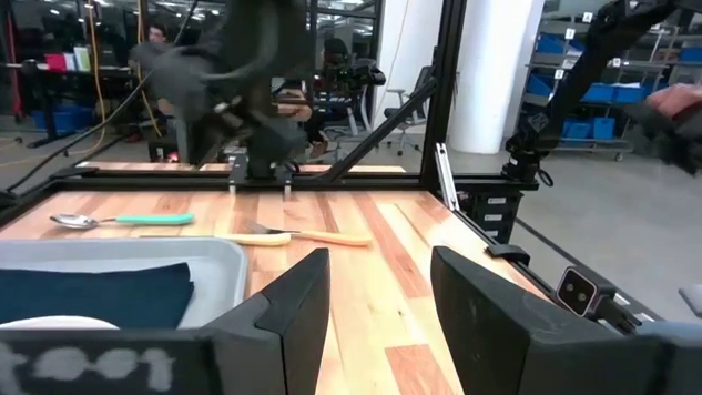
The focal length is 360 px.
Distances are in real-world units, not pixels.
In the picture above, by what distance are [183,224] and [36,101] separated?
13.944ft

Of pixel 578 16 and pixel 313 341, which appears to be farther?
pixel 578 16

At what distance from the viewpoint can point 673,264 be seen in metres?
2.198

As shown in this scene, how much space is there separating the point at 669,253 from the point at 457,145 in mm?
1997

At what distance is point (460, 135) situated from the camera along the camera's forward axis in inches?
147.93

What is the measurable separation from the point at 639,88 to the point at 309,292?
15.758ft

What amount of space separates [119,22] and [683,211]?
538.1 cm

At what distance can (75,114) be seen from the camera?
11.797 feet

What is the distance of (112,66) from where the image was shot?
3437 millimetres

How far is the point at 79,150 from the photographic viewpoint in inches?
125.54

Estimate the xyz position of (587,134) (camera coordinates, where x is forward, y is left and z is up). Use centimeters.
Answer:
(392.9, -260.5, 69.0)

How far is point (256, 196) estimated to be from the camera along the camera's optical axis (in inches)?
27.46

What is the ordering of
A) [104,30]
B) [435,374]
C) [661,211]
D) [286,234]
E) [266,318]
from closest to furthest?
[266,318]
[435,374]
[286,234]
[661,211]
[104,30]

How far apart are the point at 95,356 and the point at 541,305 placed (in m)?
0.070

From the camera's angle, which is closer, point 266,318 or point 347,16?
point 266,318

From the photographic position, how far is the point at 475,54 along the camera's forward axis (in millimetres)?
3516

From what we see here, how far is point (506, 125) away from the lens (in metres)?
3.865

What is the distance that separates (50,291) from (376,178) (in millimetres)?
579

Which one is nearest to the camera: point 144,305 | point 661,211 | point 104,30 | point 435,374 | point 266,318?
point 266,318

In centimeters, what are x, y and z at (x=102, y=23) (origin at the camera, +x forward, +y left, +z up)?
(339.4, 235.8, 164.7)

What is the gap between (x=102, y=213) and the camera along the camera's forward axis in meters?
0.581

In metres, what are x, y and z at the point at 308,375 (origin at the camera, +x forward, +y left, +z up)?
(0.076, 0.009, -0.038)

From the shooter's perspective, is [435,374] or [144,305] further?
[144,305]
